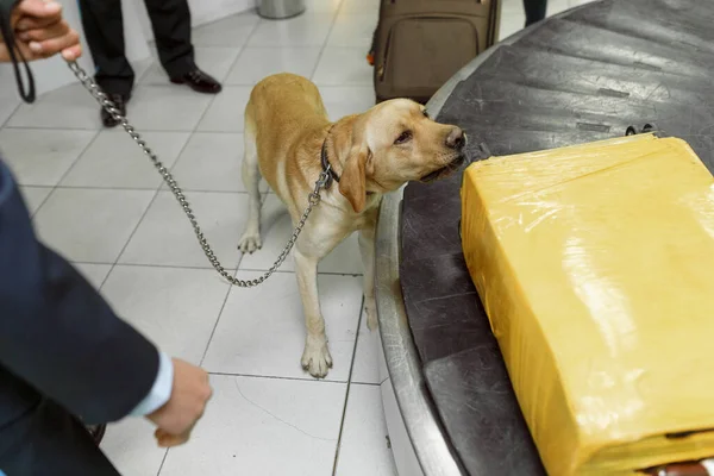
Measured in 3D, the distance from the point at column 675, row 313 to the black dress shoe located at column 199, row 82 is 2.34 metres.
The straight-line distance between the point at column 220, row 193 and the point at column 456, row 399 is 1.40 metres.
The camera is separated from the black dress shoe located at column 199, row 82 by 3.51 metres.
